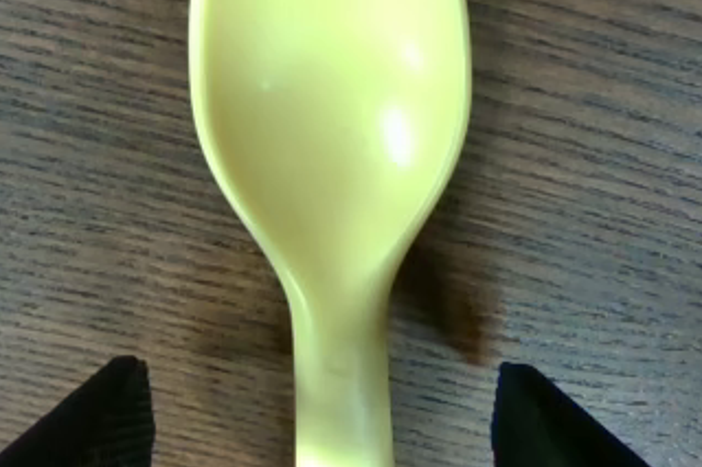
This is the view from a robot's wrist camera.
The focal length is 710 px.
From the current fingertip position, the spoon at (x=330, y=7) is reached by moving 1 millimetre right, 50 millimetres up and 10 millimetres forward.
